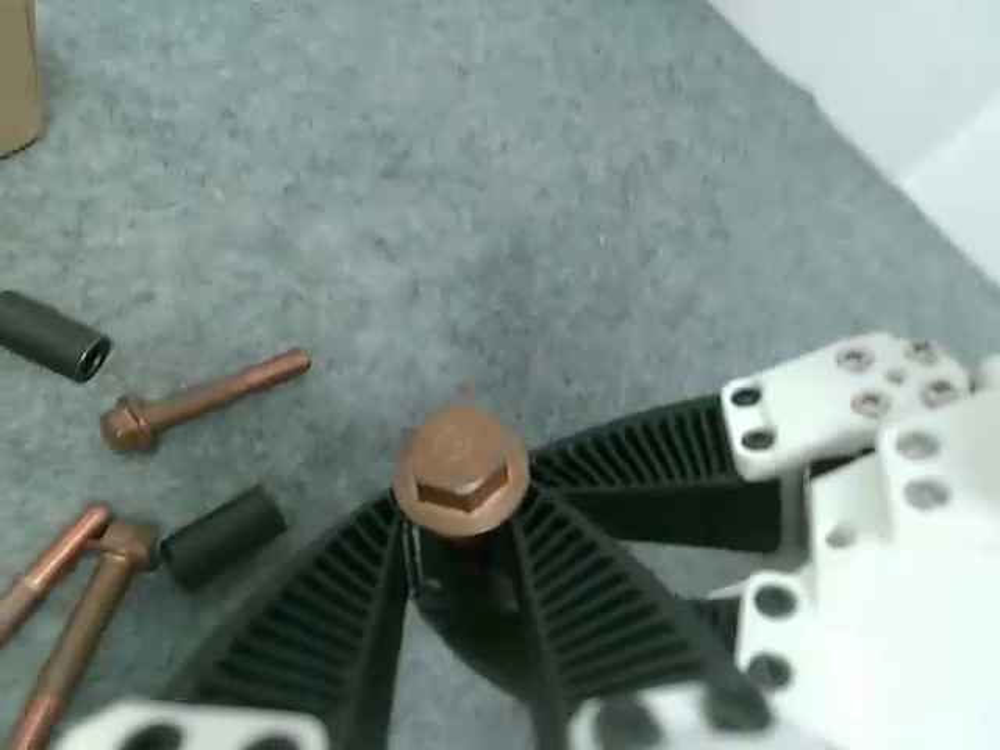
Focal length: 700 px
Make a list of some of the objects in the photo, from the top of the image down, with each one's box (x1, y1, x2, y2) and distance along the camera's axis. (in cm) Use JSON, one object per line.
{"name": "brown cardboard box", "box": [0, 0, 44, 156], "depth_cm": 25.3}
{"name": "black cylindrical sleeve", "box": [0, 291, 112, 383], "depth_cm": 23.0}
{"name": "black cylindrical sleeve", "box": [159, 486, 286, 591], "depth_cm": 21.4}

